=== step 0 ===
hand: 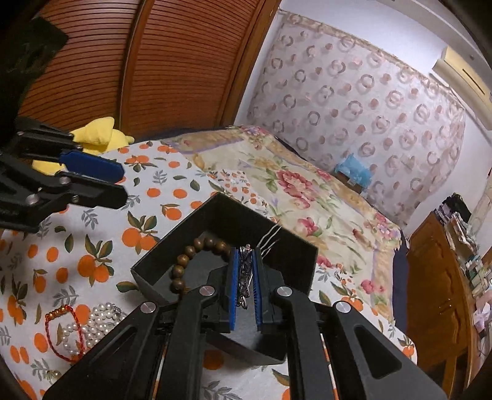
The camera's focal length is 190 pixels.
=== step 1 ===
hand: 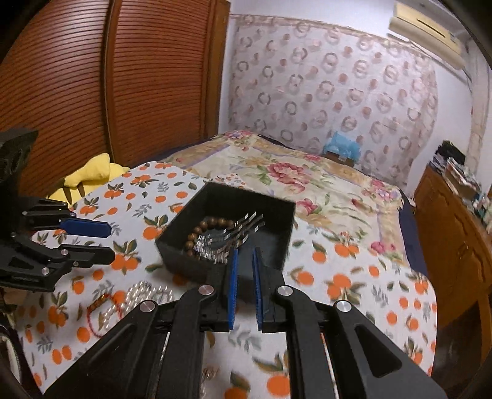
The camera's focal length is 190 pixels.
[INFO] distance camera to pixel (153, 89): 31 in
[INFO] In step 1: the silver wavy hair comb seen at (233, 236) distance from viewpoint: 10 in
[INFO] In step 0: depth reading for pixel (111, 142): 19 in
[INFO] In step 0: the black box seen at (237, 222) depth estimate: 8 in
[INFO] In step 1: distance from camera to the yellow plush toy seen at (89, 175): 19 in
